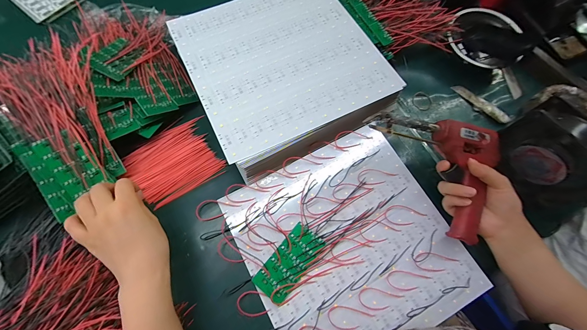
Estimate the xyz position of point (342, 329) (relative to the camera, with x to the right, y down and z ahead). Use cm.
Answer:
(6.1, 20.5, 32.8)

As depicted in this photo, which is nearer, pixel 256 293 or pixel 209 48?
pixel 256 293

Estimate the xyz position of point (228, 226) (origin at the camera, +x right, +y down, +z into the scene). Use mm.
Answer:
(-92, 87, 370)

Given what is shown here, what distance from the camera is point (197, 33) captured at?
421 mm

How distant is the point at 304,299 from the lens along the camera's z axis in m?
0.341

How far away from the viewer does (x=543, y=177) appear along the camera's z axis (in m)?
0.348

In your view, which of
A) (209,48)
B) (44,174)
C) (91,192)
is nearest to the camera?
(91,192)

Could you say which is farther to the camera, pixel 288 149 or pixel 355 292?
pixel 288 149

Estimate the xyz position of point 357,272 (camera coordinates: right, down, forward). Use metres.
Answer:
(0.086, 0.145, 0.354)

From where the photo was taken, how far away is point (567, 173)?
32.0cm

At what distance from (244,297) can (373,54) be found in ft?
1.308

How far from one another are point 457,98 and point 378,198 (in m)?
0.239

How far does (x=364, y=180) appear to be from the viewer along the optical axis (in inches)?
15.51

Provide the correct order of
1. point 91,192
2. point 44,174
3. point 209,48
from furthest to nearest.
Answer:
point 209,48 > point 44,174 > point 91,192

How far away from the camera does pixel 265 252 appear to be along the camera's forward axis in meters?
0.360

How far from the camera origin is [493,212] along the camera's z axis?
0.337m

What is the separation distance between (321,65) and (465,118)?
26.3 centimetres

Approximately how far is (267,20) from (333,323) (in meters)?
0.458

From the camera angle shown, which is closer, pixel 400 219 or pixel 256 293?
pixel 256 293

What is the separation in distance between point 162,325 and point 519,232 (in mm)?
436

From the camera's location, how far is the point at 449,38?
0.443m

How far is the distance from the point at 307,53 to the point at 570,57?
0.483m

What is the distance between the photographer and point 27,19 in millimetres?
487
